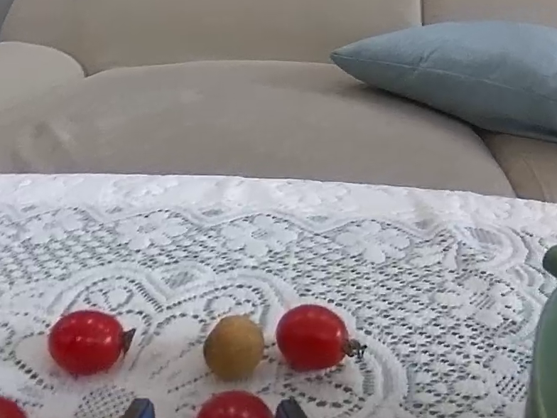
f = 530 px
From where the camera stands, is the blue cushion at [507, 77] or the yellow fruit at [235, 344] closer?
the yellow fruit
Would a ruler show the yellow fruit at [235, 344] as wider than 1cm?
yes
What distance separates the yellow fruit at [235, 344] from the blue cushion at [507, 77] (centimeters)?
about 52.0cm
